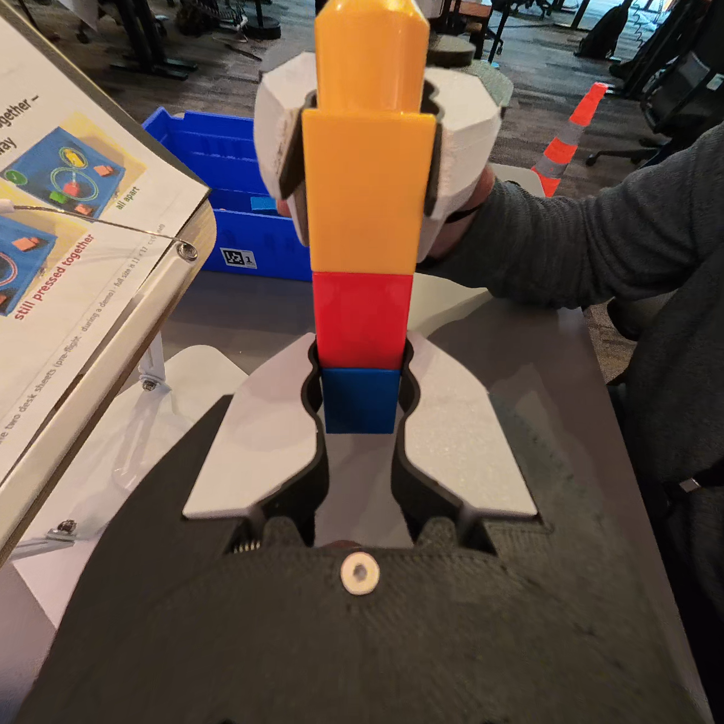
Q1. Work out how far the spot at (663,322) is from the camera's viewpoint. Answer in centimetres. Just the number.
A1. 32.4

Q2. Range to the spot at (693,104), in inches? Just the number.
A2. 69.0

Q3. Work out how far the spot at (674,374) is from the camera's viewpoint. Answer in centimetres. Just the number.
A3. 29.8

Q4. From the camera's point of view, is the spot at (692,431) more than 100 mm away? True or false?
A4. true

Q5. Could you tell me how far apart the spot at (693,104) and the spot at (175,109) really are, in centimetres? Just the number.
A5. 321.1

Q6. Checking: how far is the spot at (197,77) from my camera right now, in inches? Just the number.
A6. 93.1

